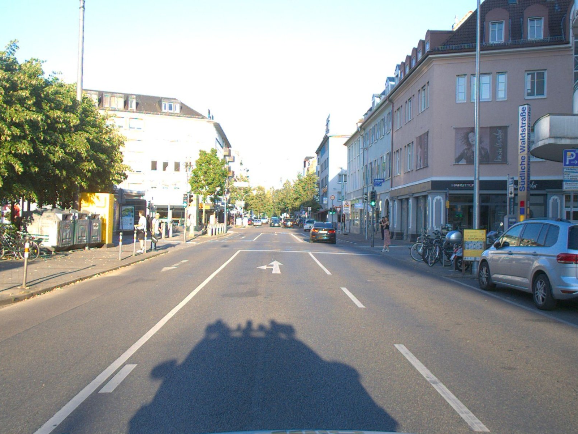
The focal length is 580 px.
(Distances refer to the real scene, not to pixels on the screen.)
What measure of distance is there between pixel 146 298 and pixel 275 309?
2776 mm

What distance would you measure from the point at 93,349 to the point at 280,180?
6616cm

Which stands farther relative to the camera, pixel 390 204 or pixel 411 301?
pixel 390 204

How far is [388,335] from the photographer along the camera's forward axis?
7.71m

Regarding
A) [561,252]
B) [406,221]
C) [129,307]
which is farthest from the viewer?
[406,221]

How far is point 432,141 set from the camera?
35597 millimetres

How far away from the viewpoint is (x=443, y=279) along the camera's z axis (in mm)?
14925

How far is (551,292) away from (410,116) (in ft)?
109

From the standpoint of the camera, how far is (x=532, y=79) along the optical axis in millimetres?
33871

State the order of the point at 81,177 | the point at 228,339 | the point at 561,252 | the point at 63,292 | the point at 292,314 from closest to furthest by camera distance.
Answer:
the point at 228,339
the point at 292,314
the point at 561,252
the point at 63,292
the point at 81,177

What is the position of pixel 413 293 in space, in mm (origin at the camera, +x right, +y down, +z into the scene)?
(2582, 1509, 12084)

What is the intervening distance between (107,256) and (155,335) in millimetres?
14973

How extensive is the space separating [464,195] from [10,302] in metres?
29.7

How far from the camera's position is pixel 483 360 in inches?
255

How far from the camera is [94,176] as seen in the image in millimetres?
27901

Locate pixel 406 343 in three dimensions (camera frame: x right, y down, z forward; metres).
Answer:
(1.45, 1.49, 7.23)

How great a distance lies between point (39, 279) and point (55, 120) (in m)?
11.2

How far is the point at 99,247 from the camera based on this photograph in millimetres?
25537

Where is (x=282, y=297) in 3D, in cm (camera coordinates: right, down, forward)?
(-12, 144, 1093)

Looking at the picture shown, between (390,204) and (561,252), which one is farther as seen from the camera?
(390,204)

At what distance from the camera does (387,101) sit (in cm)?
4893

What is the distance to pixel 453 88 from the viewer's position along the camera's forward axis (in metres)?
35.2

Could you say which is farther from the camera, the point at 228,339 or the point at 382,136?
the point at 382,136
